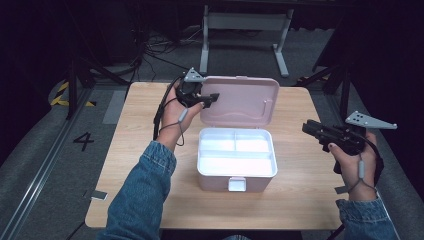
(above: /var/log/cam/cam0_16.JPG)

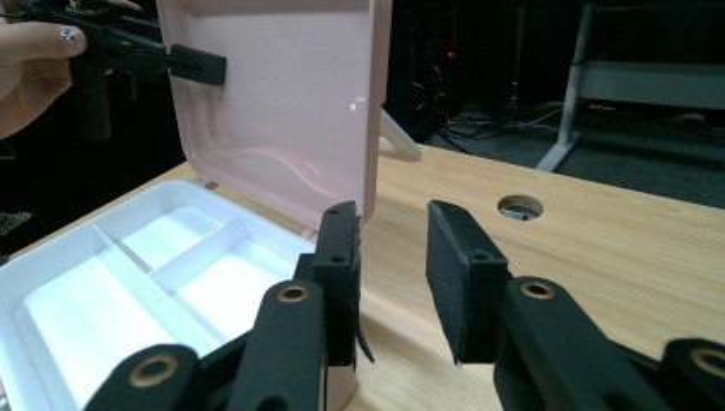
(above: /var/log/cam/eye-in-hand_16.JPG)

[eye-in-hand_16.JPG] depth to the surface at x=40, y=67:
0.296 metres
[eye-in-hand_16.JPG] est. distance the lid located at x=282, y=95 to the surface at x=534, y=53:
2.019 metres
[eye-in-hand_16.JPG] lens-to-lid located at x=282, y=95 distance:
0.274 metres
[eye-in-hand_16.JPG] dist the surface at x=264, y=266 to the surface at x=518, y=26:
2.038 metres
